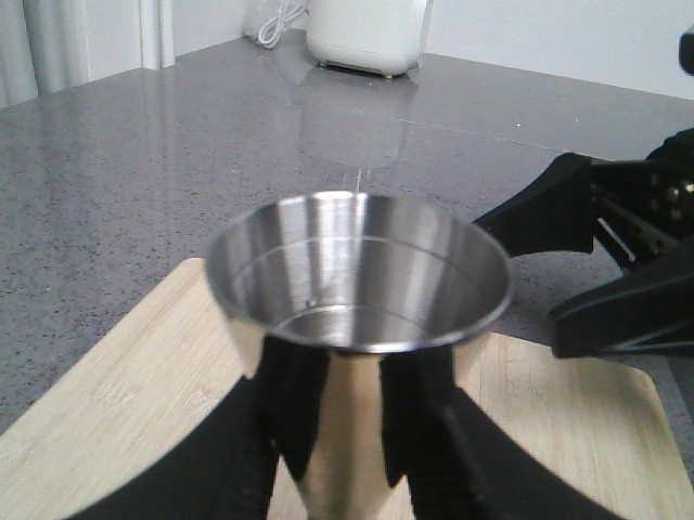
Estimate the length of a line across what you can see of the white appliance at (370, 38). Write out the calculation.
True size ~ 20.7 cm
Edge pixels: (307, 38), (425, 38)
Size in the image = 425 - 307 = 118 px
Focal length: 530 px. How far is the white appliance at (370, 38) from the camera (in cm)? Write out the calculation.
Distance from the camera = focal length * true size / size in the image = 530 * 20.7 / 118 = 93.0 cm
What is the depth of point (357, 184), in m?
0.52
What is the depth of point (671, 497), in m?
0.22
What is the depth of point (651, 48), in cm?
113.6
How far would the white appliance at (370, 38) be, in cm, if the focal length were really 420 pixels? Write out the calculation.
Distance from the camera = focal length * true size / size in the image = 420 * 20.7 / 118 = 73.7 cm
